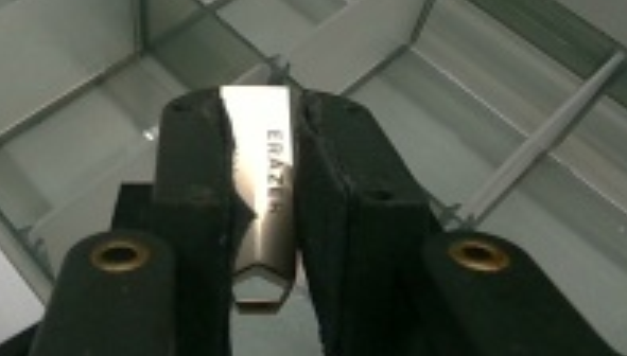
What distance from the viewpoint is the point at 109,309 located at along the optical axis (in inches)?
2.41

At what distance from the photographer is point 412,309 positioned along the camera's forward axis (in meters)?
0.08

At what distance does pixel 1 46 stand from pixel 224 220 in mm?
100

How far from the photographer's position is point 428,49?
0.21 metres

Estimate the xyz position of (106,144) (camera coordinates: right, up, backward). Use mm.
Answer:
(-55, 9, -177)

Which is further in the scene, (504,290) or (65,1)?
(65,1)

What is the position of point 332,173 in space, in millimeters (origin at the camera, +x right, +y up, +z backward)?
(2, 1, -82)

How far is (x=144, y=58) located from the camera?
0.19 m

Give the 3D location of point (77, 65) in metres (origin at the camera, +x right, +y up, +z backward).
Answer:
(-0.062, 0.029, -0.174)

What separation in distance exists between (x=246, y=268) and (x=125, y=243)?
0.02 meters

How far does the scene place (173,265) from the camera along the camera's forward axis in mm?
69

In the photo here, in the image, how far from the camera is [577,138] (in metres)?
0.20

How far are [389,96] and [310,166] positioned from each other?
114mm

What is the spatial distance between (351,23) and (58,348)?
124mm

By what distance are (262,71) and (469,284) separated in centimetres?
8.4

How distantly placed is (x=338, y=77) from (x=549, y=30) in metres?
0.05

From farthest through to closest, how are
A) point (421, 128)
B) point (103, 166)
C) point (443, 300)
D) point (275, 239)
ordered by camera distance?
point (421, 128) > point (103, 166) > point (275, 239) > point (443, 300)

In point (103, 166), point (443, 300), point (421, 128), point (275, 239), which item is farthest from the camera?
point (421, 128)

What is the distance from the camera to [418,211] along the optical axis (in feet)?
0.25

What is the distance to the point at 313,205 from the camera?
0.09 metres

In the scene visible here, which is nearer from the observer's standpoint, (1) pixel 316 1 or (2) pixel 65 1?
(2) pixel 65 1

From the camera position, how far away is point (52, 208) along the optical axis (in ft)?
0.54

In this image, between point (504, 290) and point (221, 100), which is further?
point (221, 100)
